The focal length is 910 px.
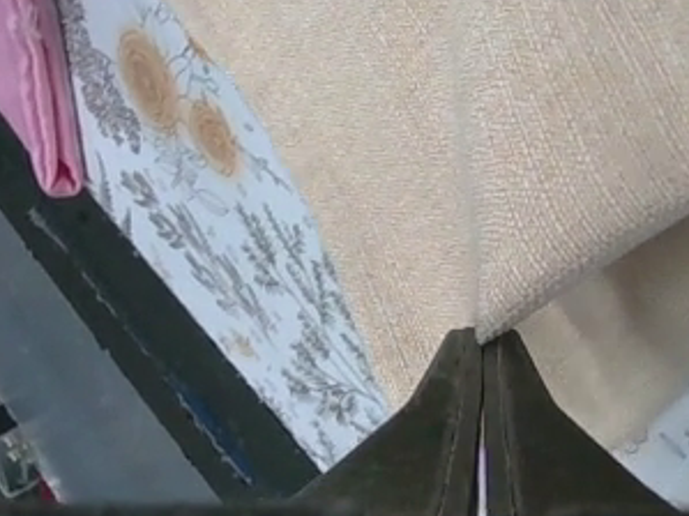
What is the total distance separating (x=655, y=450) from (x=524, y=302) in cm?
8.8

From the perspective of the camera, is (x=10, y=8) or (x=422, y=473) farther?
(x=10, y=8)

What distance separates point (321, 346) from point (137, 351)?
0.201 meters

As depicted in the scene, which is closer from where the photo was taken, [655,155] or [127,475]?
[655,155]

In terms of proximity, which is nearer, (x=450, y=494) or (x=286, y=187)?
(x=450, y=494)

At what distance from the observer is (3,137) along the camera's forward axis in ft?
1.722

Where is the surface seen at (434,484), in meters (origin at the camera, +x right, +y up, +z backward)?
(0.008, -0.021, -0.084)

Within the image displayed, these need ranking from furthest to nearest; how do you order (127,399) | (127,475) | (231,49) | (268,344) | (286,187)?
(127,475) → (127,399) → (268,344) → (286,187) → (231,49)

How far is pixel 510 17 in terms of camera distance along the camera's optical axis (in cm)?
16.1

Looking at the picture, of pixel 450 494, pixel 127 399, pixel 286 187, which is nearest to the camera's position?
pixel 450 494

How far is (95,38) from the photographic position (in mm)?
365

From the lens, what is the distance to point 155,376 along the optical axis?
49.2cm

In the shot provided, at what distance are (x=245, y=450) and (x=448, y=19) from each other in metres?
0.302

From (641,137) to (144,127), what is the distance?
0.259m

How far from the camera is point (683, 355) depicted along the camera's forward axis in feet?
0.553

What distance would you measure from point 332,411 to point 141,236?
133mm

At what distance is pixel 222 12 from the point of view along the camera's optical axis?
0.754 ft

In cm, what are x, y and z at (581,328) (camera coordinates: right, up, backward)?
(4.8, -1.4, -18.0)

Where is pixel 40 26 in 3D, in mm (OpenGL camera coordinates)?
(-118, 92, -377)

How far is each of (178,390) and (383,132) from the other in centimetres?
30.4

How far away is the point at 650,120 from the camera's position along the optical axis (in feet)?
0.457

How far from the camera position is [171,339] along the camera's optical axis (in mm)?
451

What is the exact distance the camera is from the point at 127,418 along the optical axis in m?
0.581
